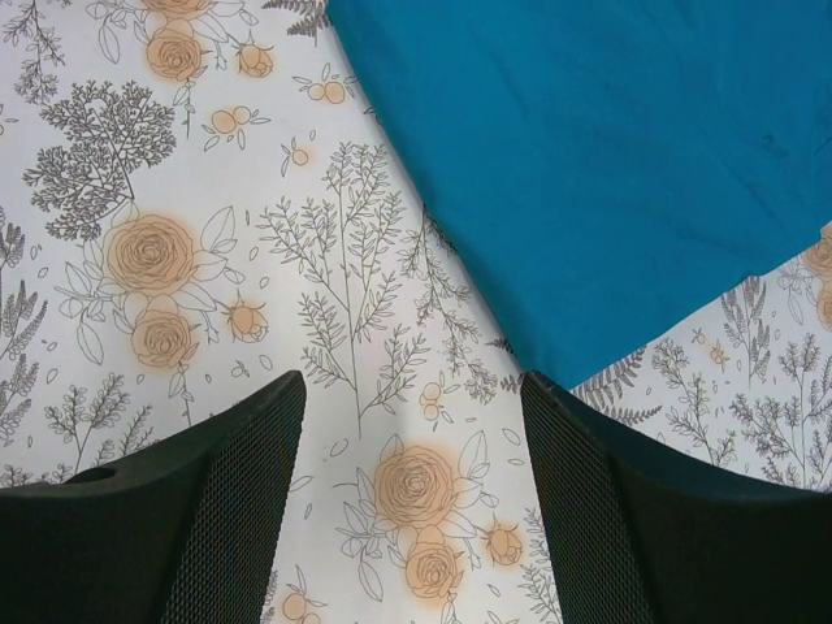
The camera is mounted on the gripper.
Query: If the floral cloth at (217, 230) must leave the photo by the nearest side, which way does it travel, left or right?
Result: Left
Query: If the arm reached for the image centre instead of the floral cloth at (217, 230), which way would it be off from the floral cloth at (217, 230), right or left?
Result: Right
